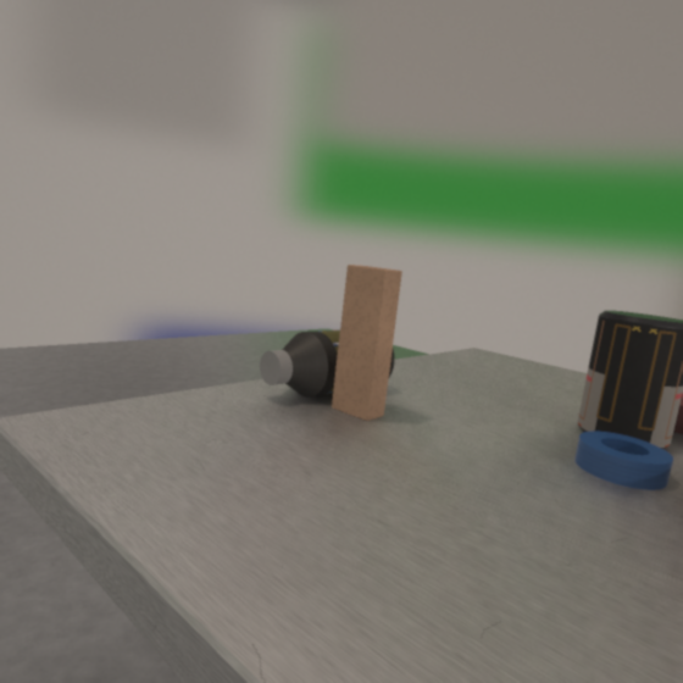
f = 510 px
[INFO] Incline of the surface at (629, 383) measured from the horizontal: 90°
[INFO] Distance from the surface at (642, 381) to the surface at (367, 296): 23.3 cm
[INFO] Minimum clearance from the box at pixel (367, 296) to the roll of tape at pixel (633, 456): 15.3 cm
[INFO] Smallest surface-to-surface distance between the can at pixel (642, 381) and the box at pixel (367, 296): 18.0 cm
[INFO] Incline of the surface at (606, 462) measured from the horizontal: 90°
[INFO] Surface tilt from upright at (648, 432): 0°
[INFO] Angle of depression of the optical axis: 10°
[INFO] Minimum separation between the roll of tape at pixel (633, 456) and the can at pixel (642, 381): 2.7 cm
